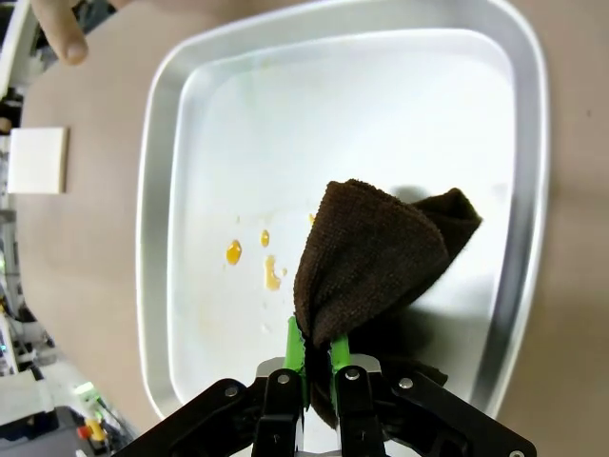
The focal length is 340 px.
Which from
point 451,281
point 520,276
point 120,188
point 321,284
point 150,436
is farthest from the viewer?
point 120,188

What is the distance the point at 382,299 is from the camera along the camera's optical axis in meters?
0.125

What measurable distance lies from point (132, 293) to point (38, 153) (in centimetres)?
32.4

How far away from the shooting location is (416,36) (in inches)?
6.94

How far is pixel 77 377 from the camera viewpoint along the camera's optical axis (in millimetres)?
698

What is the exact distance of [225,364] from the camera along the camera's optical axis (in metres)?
0.278

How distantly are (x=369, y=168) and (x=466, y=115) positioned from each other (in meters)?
0.065

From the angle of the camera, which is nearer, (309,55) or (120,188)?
(309,55)

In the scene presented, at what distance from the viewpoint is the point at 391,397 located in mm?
91

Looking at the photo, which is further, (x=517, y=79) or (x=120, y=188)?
(x=120, y=188)

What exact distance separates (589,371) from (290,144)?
0.235 meters

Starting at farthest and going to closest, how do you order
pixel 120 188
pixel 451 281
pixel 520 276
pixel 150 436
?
pixel 120 188
pixel 451 281
pixel 520 276
pixel 150 436

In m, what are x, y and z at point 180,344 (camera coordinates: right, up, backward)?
(-0.118, -0.105, -0.309)

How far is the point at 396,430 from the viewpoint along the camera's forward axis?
0.303 ft

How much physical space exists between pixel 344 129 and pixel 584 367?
201 millimetres

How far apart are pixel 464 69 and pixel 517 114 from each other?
0.127 ft

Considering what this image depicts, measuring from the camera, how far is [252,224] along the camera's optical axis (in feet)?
0.822

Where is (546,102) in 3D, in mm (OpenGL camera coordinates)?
(112, 61, -125)

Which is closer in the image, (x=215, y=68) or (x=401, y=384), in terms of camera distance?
(x=401, y=384)

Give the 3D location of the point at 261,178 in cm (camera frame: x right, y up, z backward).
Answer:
(-3.0, 4.0, -24.4)

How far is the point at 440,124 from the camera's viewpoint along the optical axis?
176 mm

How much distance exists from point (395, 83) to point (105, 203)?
363mm

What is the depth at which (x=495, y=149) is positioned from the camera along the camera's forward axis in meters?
0.160
